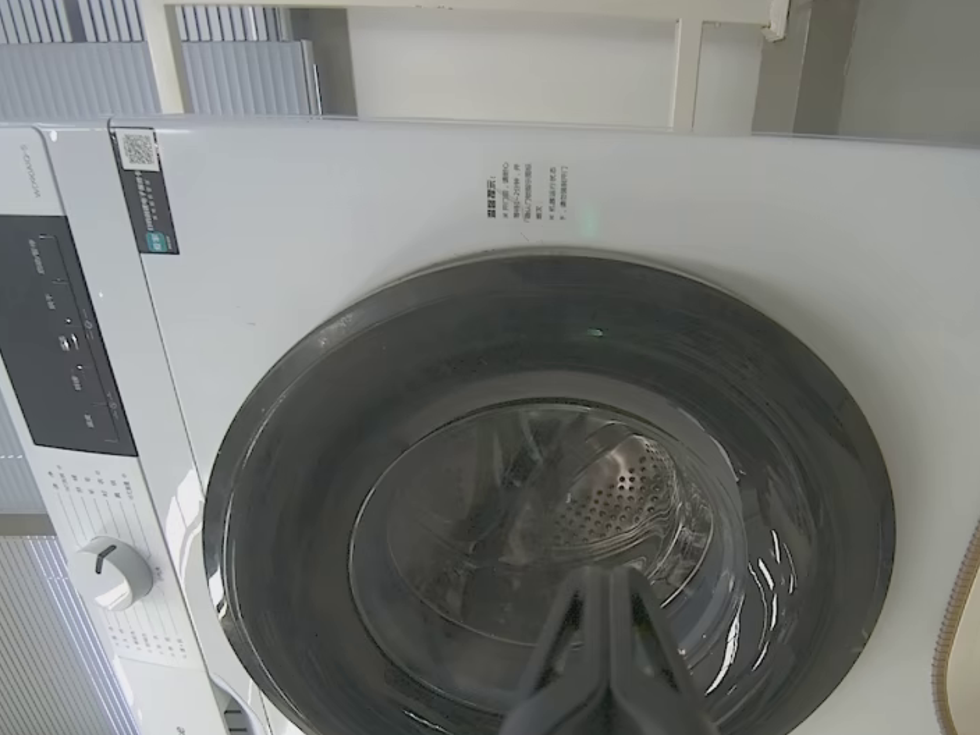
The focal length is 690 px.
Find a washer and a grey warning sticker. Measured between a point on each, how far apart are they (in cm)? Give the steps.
Washer: pixel (423, 362), depth ≈ 37.7 cm
Grey warning sticker: pixel (132, 139), depth ≈ 35.7 cm
Offset in the image plane ≈ 18.9 cm
Depth offset = 37.7 − 35.7 = 2.0 cm
Distance = √(offset in the image plane² + depth offset²) = √(18.9² + 2.0²) = 19.0 cm
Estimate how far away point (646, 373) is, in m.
0.397
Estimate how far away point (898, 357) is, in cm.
43.4
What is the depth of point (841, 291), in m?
0.412
